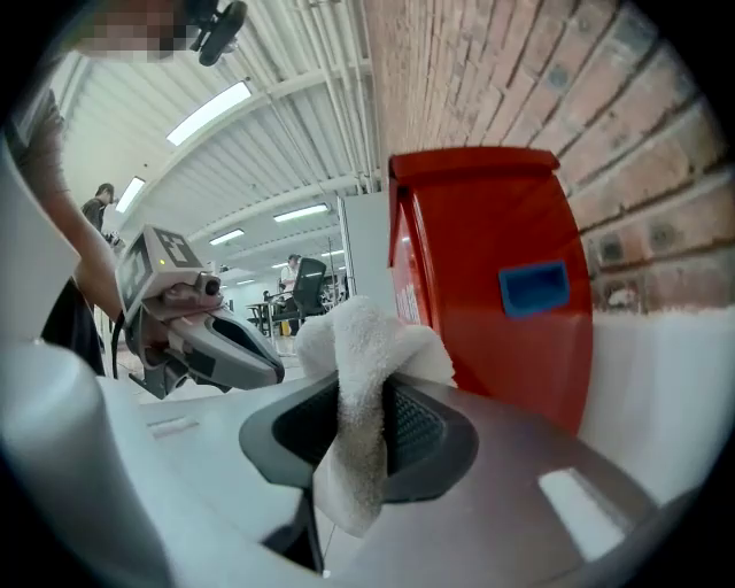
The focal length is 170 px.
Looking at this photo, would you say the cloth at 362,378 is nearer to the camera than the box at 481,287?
Yes
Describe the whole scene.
A gripper holds a white fluffy cloth in front of a red container with a blue rectangular part, beside a brick wall. Another grey gripper with black-and-white markers is on the left, near a person's arm. Behind is a bright room with a ribbed white ceiling, strip lights, office furniture and people in the distance.
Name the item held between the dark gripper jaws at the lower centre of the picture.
A white fluffy cloth
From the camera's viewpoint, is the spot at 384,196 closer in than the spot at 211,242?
Yes
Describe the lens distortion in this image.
Strong fisheye curvature with black corners
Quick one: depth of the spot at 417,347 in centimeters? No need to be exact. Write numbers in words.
Ten centimetres
